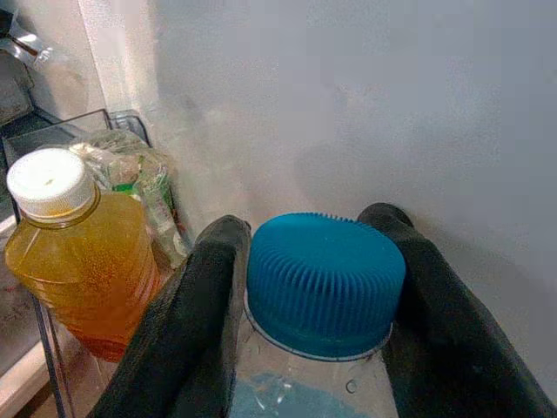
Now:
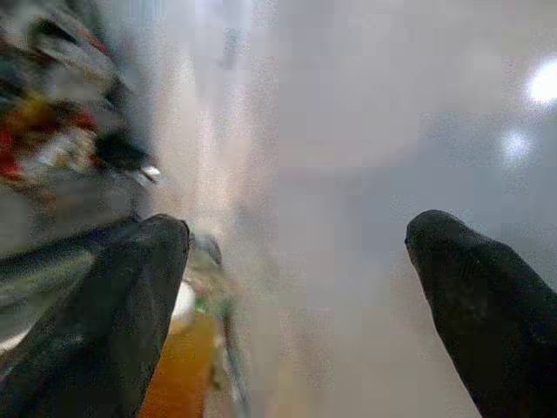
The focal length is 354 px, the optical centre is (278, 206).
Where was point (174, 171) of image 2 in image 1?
[57, 33]
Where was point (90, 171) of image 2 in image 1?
out of view
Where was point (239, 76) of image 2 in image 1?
out of view
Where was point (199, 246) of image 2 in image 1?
[118, 124]
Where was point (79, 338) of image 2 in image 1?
on the gripper
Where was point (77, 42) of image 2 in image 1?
out of view
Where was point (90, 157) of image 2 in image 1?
out of view
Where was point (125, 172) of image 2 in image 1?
out of view
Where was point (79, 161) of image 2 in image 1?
out of view
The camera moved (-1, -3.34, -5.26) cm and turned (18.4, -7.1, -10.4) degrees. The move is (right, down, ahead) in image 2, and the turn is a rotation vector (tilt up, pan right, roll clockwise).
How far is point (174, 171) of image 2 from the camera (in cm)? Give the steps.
Same point in image 1: (57, 33)
Lens distortion: small
Corrected for the turn = (57, 33) rotated by (-18.4, 7.1, 10.4) degrees = (152, 137)
Parallax in y = 137 - 171 = -34 px
Pixels from centre = 137 - 206 = -69 px
Depth = (focal length · move down - pixels from centre · move ahead) / parallax = (354 · (-3.34) - (-69) · (-5.26)) / (-34) = (-1182.36 - 362.94) / (-34) = -1545.3 / (-34) = 45.4 cm
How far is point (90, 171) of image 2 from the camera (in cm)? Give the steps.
Same point in image 1: out of view, so can't triangulate
Estimated depth ≈ 46.8 cm
